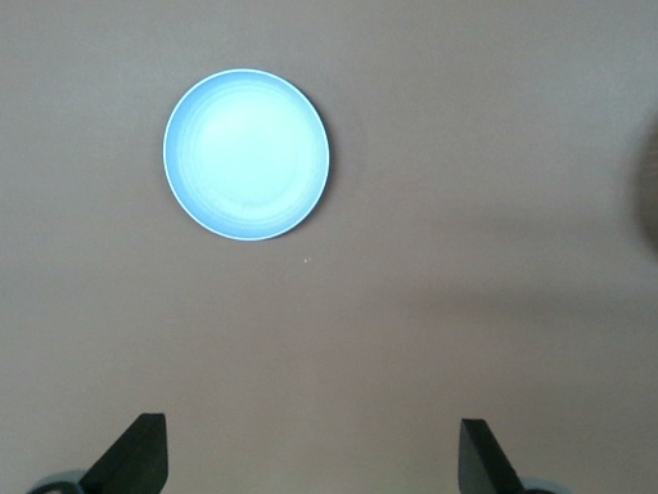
Give the depth of pixel (x=359, y=144) relative to the camera. No need to be exact. Tell me briefly.
Looks like 60cm.
Let me know the depth of pixel (x=283, y=479). No need to be exact. Tell me briefly.
The depth is 70cm.
how far pixel (x=654, y=149) from pixel (x=477, y=207)
No need to be exact. Tell me briefly.
That's roughly 22cm.
What is the distance between the camera and pixel (x=93, y=468)? No need to be exact. Tell me briefly.
12cm from the camera.
Tell me the distance from the camera to pixel (x=477, y=207). No need to be exact. Tell me briefly.
I'd estimate 61cm.
Tell me how far into the scene pixel (x=654, y=149) sits, measured from the camera. No need to be exact. Tell me briefly.
Roughly 58cm from the viewpoint.
Estimate the distance from the camera to pixel (x=237, y=139). No need to be exact. Tell me briefly.
Somewhere near 61cm.
